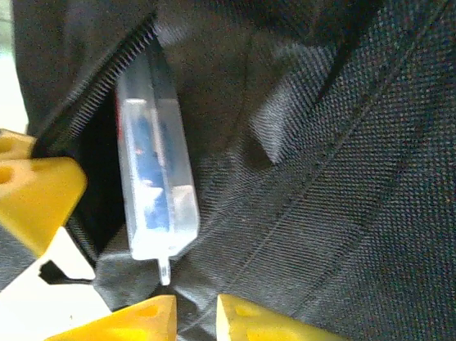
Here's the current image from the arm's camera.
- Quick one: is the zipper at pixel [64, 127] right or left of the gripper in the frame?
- Left
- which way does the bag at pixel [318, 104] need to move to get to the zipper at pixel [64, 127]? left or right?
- Left
